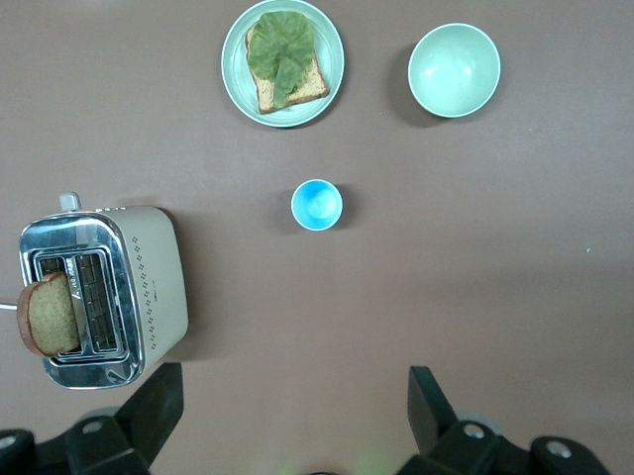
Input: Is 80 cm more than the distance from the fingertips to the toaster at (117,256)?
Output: Yes.
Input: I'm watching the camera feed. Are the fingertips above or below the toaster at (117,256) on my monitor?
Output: Below.
